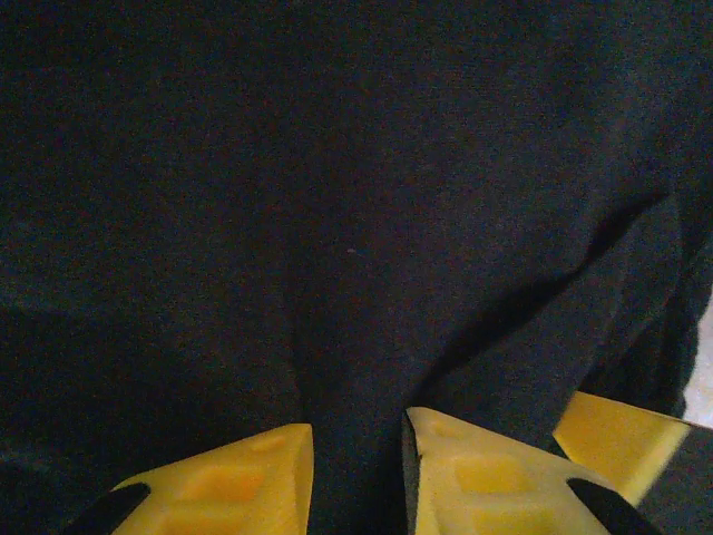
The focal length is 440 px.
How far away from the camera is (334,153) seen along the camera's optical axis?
87 mm

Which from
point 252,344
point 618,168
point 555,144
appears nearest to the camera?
point 252,344

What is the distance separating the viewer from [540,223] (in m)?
0.12

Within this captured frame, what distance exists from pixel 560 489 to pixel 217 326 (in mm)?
62

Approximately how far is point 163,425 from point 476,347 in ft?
0.27

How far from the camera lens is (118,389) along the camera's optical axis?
7.8cm

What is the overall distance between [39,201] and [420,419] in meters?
0.07

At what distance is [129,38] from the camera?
67 millimetres

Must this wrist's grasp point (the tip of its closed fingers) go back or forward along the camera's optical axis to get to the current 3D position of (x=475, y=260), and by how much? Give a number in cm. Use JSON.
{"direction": "forward", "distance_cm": 2.1}

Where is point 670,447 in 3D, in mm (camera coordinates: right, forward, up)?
(93, 127, -52)

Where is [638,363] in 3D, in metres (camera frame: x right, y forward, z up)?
(0.135, 0.203, -0.045)

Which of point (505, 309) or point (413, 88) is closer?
point (413, 88)

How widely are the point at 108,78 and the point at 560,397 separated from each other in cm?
15.3

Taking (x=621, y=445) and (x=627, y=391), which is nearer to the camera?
(x=621, y=445)

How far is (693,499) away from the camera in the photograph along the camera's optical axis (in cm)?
12.2

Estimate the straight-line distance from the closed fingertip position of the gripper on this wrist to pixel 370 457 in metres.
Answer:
0.02

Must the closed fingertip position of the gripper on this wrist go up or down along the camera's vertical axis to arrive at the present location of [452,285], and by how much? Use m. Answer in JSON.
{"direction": "up", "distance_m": 0.030}

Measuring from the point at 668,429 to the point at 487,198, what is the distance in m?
0.09

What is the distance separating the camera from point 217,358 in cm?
8.4

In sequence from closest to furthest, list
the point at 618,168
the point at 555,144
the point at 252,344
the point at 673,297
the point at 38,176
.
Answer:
the point at 38,176 → the point at 252,344 → the point at 555,144 → the point at 618,168 → the point at 673,297

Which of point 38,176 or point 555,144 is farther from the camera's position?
point 555,144

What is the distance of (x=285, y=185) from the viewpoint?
0.08m

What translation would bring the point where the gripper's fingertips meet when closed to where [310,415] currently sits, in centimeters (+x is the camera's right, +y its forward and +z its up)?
(-1.0, 0.4, 0.2)

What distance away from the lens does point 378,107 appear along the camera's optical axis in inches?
3.51

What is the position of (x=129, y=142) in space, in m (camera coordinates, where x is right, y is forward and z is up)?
(-0.036, 0.070, 0.020)

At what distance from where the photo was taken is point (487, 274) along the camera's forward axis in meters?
0.12

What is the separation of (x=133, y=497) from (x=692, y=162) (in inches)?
7.83
